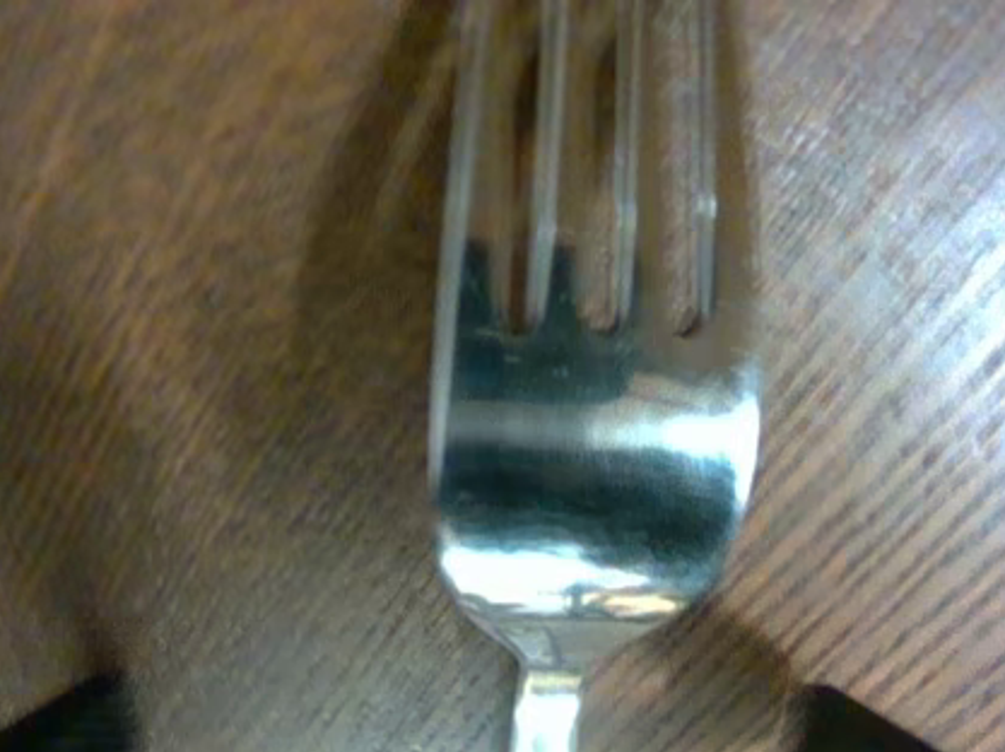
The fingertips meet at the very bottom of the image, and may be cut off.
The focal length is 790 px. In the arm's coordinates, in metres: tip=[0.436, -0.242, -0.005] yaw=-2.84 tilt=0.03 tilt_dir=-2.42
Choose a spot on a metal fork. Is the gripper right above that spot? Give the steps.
Metal fork: pixel (596, 406)
Spot straight below the gripper: (451, 707)
Error right in the image ≈ 0.012 m
Error up in the image ≈ 0.045 m
Image right, in the arm's axes = (cos(yaw), sin(yaw)) = (cos(-2.84), sin(-2.84)) = (-0.955, -0.297)
Image up, in the arm's axes = (-sin(yaw), cos(yaw)) = (0.297, -0.955)
Move = error right × image right + error up × image up = 0.012 × (-0.955, -0.297) + 0.045 × (0.297, -0.955) = (0.002, -0.047) m
New position = tip + move = (0.436, -0.242) + (0.002, -0.047) = (0.438, -0.289) m
Distance to move = √(0.002² + (-0.047)²) = 0.047 m
Lined up (within 0.02 m)? 0.047 ≥ 0.02, so no
